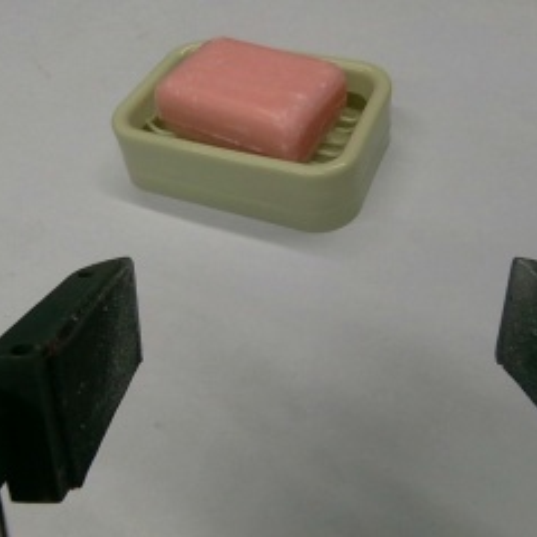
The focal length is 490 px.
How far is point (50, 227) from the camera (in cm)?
23.8
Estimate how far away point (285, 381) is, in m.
0.179
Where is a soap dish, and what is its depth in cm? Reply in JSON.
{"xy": [305, 195], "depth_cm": 20.3}
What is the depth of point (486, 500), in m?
0.149
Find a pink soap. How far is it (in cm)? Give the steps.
Pixel: (251, 97)
Edges: (165, 78), (337, 118)
Apparent size = sqrt((337 - 165)^2 + (118 - 78)^2) = 177 px
Actual size: about 8.0 cm
Distance = focal length * actual size / apparent size = 490 * 8.0 / 177 = 22.1 cm
